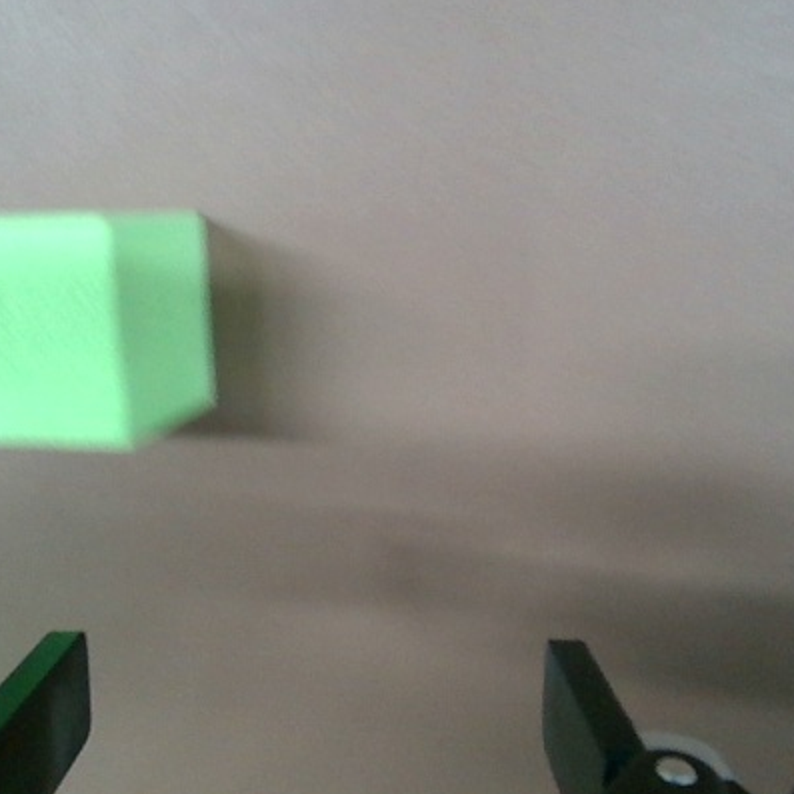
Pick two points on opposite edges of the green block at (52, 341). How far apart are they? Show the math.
True size ≈ 5.9 cm
Opposite edges: (51, 215), (54, 446)
Size in pixels = √((54 - 51)² + (446 - 215)²) = 231 px
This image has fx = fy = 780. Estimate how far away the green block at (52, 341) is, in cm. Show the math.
Distance = focal length · true size / size in pixels = 780 · 5.9 / 231 = 19.9 cm
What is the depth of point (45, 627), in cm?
29.1
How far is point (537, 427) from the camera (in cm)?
23.9
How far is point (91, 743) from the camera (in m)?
0.300
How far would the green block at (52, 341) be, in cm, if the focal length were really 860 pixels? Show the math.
Distance = focal length · true size / size in pixels = 860 · 5.9 / 231 = 22.0 cm
